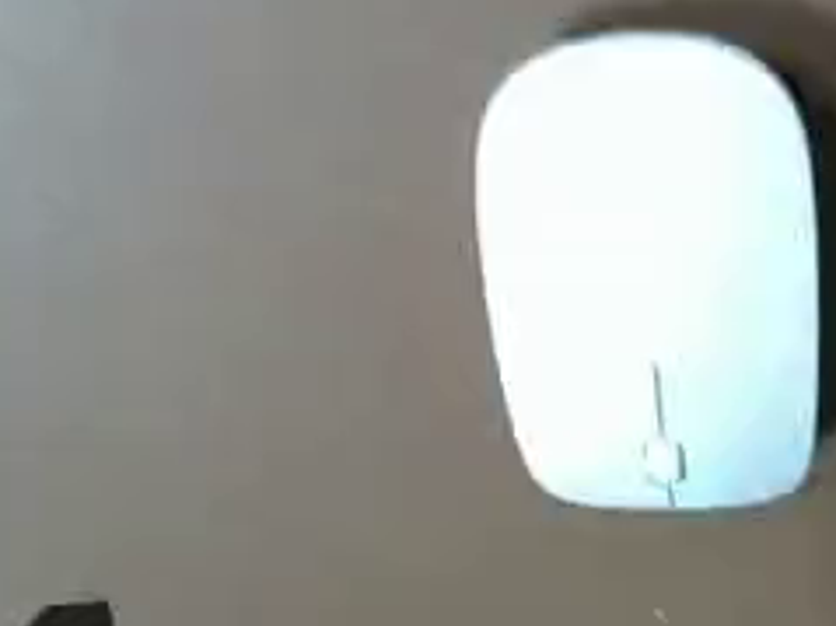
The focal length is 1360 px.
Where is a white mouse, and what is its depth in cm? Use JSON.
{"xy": [641, 162], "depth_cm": 23.3}
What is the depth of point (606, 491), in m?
0.28
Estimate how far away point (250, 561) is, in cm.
31.7
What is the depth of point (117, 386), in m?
0.29
